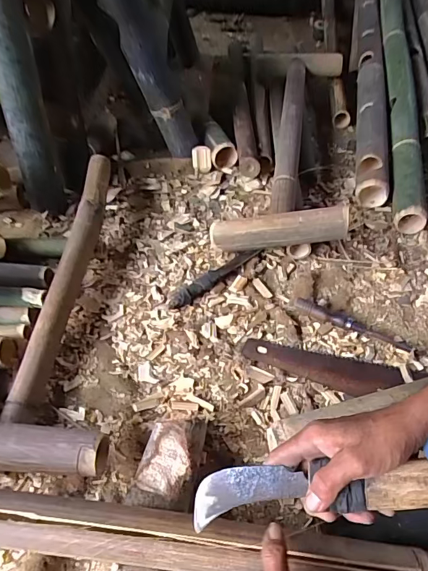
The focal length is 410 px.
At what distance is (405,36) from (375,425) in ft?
4.380

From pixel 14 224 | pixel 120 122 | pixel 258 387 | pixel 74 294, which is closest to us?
pixel 258 387

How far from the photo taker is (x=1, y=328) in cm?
70.2

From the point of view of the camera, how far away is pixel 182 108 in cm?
100.7

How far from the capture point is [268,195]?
99.3 cm

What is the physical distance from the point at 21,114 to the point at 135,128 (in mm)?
417

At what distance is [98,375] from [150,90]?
64.0 cm

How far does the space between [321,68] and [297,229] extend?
31.39 inches

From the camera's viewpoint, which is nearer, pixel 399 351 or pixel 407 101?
pixel 399 351

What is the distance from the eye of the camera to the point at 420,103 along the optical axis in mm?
1113

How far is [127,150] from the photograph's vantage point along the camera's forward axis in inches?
44.61

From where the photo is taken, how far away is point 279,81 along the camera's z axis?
1284mm

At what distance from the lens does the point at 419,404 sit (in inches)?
13.54

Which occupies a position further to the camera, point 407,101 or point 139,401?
point 407,101

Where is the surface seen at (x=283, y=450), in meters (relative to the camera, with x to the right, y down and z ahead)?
(0.067, 0.161, 0.375)

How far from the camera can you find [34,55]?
0.921 metres

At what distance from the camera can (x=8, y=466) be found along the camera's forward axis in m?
0.497

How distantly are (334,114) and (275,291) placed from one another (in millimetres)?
694

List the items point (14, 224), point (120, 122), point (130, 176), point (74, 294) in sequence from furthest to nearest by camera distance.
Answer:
1. point (120, 122)
2. point (130, 176)
3. point (14, 224)
4. point (74, 294)

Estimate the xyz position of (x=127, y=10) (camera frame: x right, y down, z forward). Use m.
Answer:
(-0.162, -0.535, 0.942)

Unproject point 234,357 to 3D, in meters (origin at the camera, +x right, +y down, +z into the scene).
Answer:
(0.035, 0.124, 0.677)

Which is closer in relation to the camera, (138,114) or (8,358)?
(8,358)

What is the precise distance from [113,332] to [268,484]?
0.431 metres
